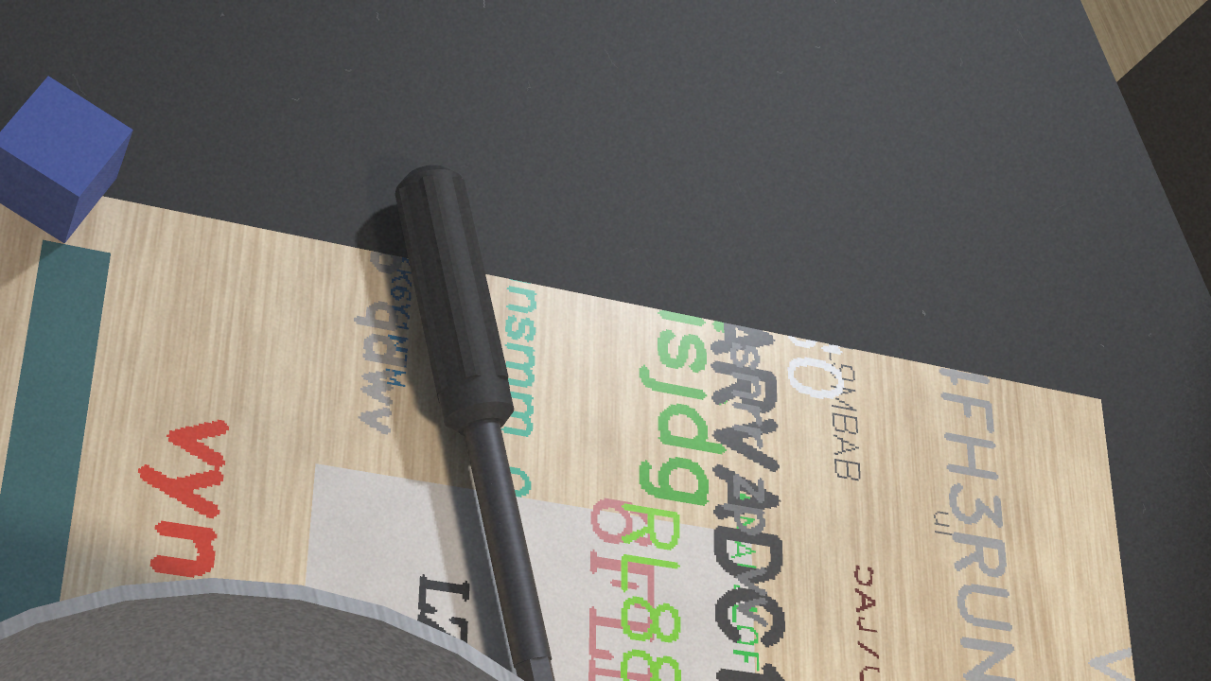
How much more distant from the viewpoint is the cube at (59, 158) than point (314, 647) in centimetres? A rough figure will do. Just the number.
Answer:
6
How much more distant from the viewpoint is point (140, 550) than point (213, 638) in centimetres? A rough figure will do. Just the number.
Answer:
6
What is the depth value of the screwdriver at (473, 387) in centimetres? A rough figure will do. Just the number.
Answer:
47
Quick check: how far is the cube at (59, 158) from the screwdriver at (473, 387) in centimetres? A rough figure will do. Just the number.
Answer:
11
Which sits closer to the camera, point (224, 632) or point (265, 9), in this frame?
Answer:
point (224, 632)
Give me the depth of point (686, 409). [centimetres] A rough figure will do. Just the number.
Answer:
51
